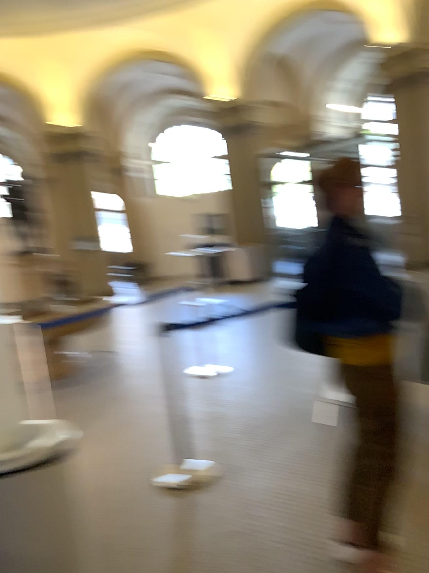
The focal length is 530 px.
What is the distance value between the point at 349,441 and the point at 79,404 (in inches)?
128

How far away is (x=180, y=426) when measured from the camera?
159 inches

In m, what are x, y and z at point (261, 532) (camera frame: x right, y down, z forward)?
(0.22, 1.17, 2.49)

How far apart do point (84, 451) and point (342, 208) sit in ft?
8.87

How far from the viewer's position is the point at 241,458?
3.32m

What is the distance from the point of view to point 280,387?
4700 mm

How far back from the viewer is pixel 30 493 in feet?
6.68

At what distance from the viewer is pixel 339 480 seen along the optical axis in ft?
7.34

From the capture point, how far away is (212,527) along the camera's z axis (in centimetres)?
259

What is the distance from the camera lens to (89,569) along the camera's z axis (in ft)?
7.74

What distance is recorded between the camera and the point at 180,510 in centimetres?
280

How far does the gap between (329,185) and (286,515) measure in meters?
1.65

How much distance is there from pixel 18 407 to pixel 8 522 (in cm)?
66

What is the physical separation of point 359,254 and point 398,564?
53.9 inches

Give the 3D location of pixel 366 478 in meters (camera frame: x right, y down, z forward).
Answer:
(0.57, 0.71, 1.95)

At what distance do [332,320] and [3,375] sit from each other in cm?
160

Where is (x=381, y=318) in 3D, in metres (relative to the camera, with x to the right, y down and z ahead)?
(0.60, 0.12, 1.88)

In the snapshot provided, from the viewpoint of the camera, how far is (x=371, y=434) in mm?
1910
